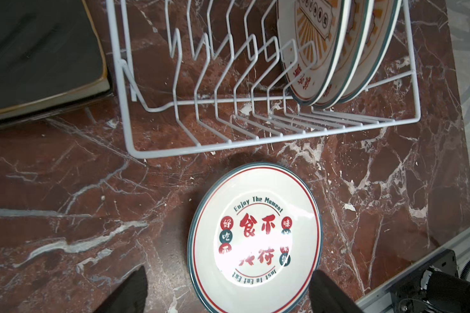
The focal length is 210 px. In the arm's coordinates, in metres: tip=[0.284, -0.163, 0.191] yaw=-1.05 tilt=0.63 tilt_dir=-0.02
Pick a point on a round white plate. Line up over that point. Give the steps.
Round white plate: at (363, 20)
Where the gripper would land: (173, 214)
Error right in the image: about 0.118 m
Error up in the image: about 0.155 m
Image right, in the arm's axes = (cos(yaw), sin(yaw)) = (cos(-1.05), sin(-1.05)) = (0.498, -0.867)
Image up, in the arm's axes = (-sin(yaw), cos(yaw)) = (0.867, 0.498)
Move = error right * image right + error up * image up = 0.118 * (0.498, -0.867) + 0.155 * (0.867, 0.498) = (0.193, -0.025) m
Goal = tip + move = (0.284, -0.163) + (0.193, -0.025) = (0.477, -0.188) m
Length of the move = sqrt(0.193^2 + (-0.025)^2) = 0.195 m
Lined up before the move (within 0.02 m)? 0.195 >= 0.02, so no
